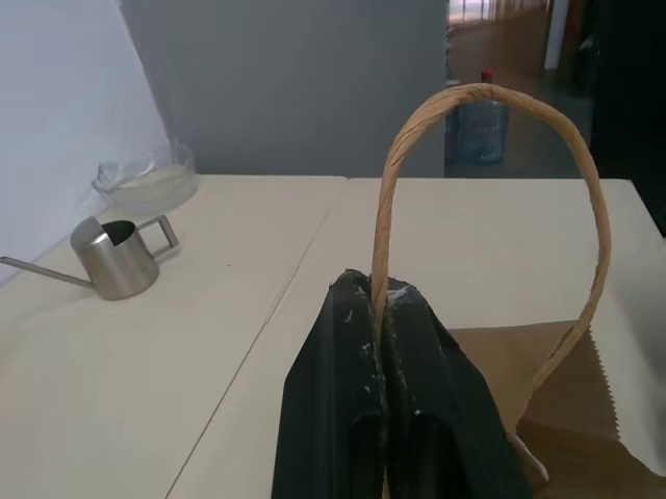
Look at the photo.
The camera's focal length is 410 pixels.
[INFO] point (312, 352) depth: 6.8 centimeters
[INFO] point (634, 254) z distance from camera: 41.8 centimeters
[INFO] greater camera distance (point (642, 378), point (650, 277)): point (650, 277)
[INFO] point (167, 211) depth from viewpoint: 66.5 centimeters
[INFO] point (156, 162) camera depth: 74.1 centimeters
[INFO] point (209, 483) observed depth: 29.2 centimeters
